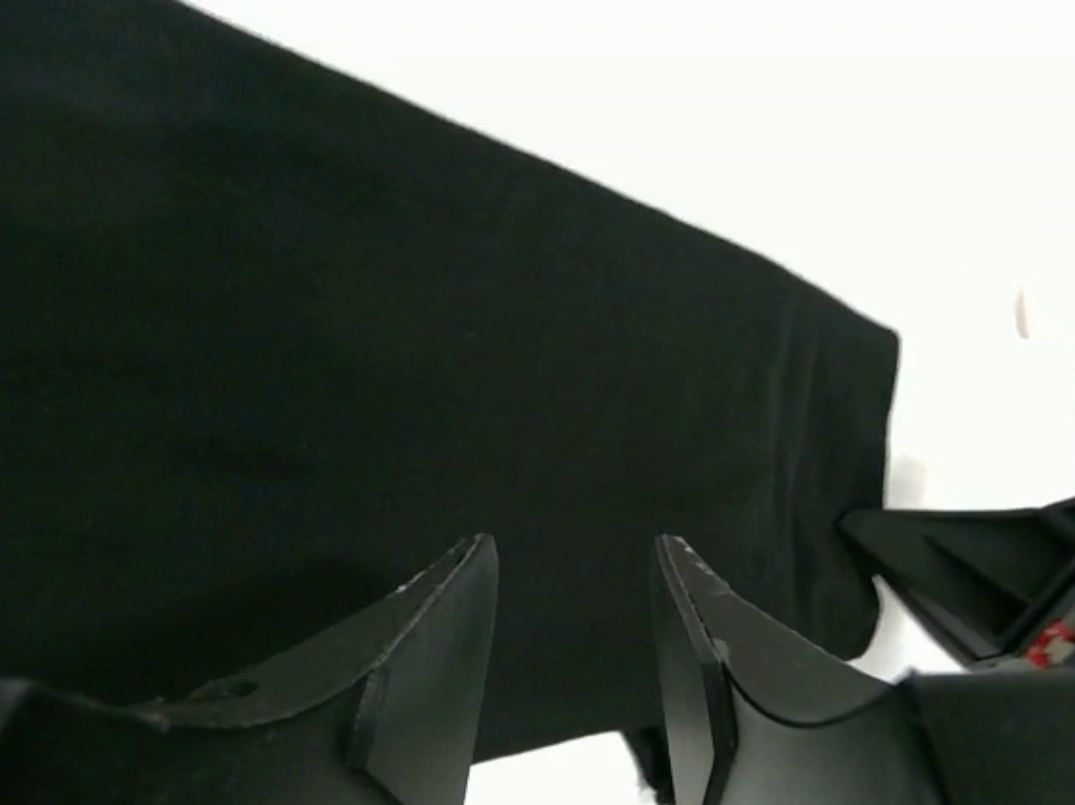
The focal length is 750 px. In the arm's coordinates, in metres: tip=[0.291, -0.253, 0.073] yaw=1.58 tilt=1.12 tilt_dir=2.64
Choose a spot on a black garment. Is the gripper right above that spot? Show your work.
Black garment: pixel (320, 336)
Where the gripper would land: (423, 541)
Error right in the image ≈ -0.027 m
Error up in the image ≈ 0.048 m
Image right, in the arm's axes = (cos(yaw), sin(yaw)) = (cos(1.58), sin(1.58)) = (-0.009, 1.000)
Image up, in the arm's axes = (-sin(yaw), cos(yaw)) = (-1.000, -0.009)
Move = error right * image right + error up * image up = -0.027 * (-0.009, 1.000) + 0.048 * (-1.000, -0.009) = (-0.048, -0.027) m
New position = tip + move = (0.291, -0.253) + (-0.048, -0.027) = (0.243, -0.280) m
Length of the move = sqrt((-0.048)^2 + (-0.027)^2) = 0.055 m
Lined up (within 0.02 m)? 0.055 >= 0.02, so no
